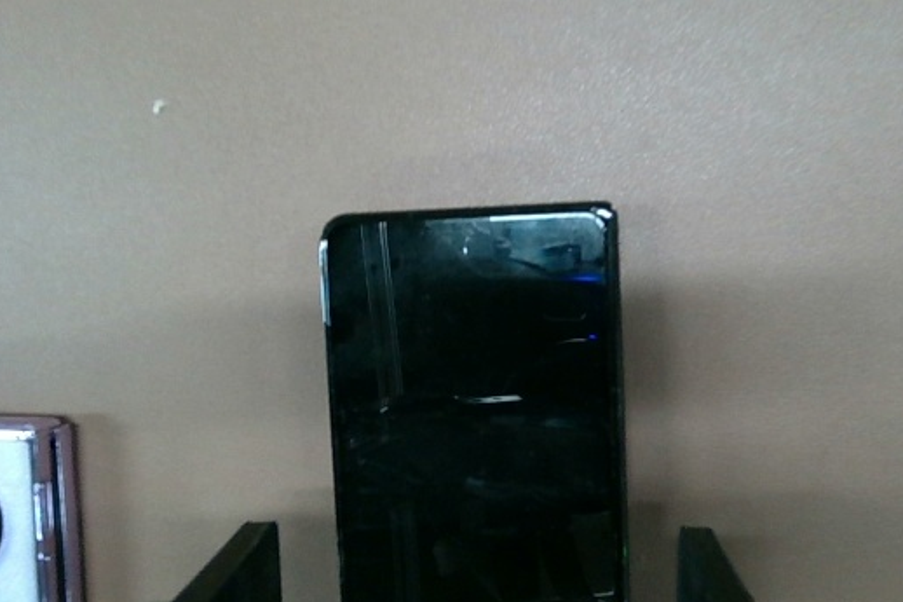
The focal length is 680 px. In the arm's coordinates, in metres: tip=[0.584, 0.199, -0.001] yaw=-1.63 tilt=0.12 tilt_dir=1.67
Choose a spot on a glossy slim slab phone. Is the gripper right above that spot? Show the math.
Glossy slim slab phone: pixel (471, 444)
Spot straight below the gripper: (480, 540)
Gap right in the image: about 0.000 m
Gap up in the image: about 0.028 m
Image right, in the arm's axes = (cos(yaw), sin(yaw)) = (cos(-1.63), sin(-1.63)) = (-0.059, -0.998)
Image up, in the arm's axes = (-sin(yaw), cos(yaw)) = (0.998, -0.059)
Move = gap right * image right + gap up * image up = 0.000 * (-0.059, -0.998) + 0.028 * (0.998, -0.059) = (0.028, -0.002) m
Target = tip + move = (0.584, 0.199) + (0.028, -0.002) = (0.612, 0.197) m
Length of the move = sqrt(0.028^2 + (-0.002)^2) = 0.028 m
Lined up (within 0.02 m)? 0.028 >= 0.02, so no
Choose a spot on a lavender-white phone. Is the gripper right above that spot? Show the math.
Lavender-white phone: pixel (11, 533)
Spot straight below the gripper: (480, 540)
Gap right in the image: about -0.120 m
Gap up in the image: about 0.001 m
Image right, in the arm's axes = (cos(yaw), sin(yaw)) = (cos(-1.63), sin(-1.63)) = (-0.059, -0.998)
Image up, in the arm's axes = (-sin(yaw), cos(yaw)) = (0.998, -0.059)
Move = gap right * image right + gap up * image up = -0.120 * (-0.059, -0.998) + 0.001 * (0.998, -0.059) = (0.008, 0.120) m
Target = tip + move = (0.584, 0.199) + (0.008, 0.120) = (0.592, 0.319) m
Length of the move = sqrt(0.008^2 + 0.120^2) = 0.120 m
Lined up (within 0.02 m)? 0.120 >= 0.02, so no
